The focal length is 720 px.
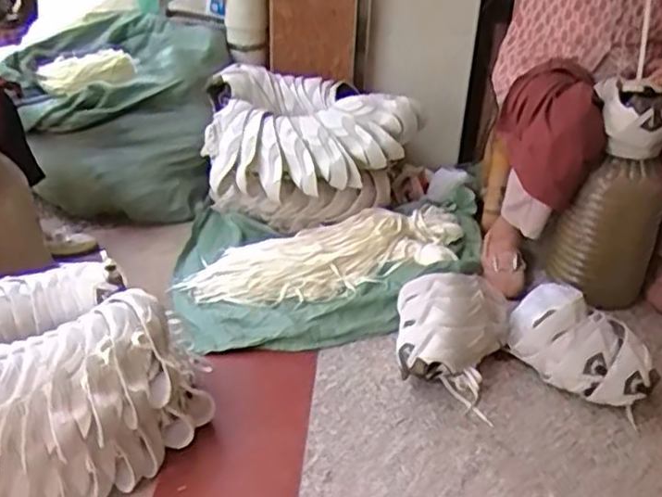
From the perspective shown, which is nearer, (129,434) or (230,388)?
(129,434)

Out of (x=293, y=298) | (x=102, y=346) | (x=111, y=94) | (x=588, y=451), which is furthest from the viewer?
(x=111, y=94)

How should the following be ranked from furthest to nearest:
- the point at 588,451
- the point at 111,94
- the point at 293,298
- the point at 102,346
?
the point at 111,94 → the point at 293,298 → the point at 588,451 → the point at 102,346

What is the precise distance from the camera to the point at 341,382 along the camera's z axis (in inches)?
50.36

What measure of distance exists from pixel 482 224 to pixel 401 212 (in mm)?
185

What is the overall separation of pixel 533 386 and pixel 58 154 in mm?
1543

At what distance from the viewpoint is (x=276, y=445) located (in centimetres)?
115.1

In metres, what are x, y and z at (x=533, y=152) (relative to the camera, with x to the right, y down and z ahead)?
(0.364, -0.172, 1.288)

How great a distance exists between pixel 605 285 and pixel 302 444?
69.3 centimetres

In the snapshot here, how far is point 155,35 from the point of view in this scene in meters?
1.821

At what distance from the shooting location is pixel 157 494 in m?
1.078

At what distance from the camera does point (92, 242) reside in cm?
179.9

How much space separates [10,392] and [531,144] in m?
0.930

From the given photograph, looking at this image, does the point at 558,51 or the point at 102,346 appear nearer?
the point at 102,346

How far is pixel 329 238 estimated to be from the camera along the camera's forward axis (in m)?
1.532

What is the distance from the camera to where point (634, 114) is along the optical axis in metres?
1.237

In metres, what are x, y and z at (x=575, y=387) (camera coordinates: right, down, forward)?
(0.412, 0.233, 1.209)

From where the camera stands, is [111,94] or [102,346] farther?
[111,94]

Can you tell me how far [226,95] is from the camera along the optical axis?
152.5 cm

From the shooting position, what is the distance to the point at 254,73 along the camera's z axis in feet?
5.178

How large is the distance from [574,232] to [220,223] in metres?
0.772

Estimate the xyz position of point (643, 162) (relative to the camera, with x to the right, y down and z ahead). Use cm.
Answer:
(56.4, -15.4, 129.4)

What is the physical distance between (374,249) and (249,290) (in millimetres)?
274
